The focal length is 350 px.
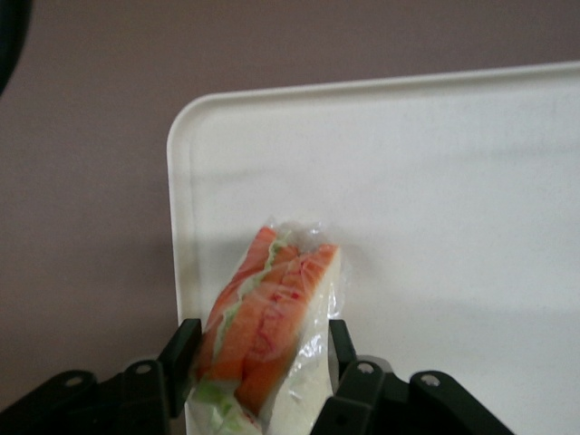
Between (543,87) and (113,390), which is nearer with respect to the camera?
(113,390)

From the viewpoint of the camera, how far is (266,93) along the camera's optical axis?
0.219 m

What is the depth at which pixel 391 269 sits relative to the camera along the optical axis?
0.220 m

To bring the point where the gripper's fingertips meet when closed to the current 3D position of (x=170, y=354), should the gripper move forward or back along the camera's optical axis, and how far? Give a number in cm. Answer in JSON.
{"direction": "back", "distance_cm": 3.9}

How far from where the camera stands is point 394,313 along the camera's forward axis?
22.1 centimetres

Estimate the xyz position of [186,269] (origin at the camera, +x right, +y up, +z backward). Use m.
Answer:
(-0.072, -0.032, -0.239)

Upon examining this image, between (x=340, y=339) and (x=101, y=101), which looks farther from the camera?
(x=101, y=101)

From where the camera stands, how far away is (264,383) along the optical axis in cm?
13.5

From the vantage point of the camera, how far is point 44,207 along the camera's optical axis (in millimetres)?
258

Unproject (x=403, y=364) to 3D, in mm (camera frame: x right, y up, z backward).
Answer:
(71, -91, -223)

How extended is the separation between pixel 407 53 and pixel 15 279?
32.0 cm

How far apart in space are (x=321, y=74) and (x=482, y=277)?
0.523 ft

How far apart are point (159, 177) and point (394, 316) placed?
0.182m

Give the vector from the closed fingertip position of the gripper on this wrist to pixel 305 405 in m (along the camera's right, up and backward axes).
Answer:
(0.018, -0.031, 0.005)

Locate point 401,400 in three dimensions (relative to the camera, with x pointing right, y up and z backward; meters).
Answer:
(0.033, -0.053, -0.105)

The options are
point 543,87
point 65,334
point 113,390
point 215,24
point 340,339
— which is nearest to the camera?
point 113,390

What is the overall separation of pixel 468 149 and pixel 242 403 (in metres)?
0.183

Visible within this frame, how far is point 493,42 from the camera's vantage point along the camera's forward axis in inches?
7.97

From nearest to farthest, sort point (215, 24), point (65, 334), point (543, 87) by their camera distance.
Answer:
point (543, 87) < point (215, 24) < point (65, 334)

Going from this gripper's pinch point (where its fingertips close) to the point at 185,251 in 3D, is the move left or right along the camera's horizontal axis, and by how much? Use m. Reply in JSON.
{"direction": "left", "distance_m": 0.060}

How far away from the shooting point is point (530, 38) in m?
0.199

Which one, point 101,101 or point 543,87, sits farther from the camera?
point 101,101

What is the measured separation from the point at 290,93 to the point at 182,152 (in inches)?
3.16

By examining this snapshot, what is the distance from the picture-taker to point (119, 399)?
0.329 feet

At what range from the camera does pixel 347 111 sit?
21.7 cm

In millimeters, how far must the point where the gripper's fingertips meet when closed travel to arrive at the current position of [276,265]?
34

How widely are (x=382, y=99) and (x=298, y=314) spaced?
0.140m
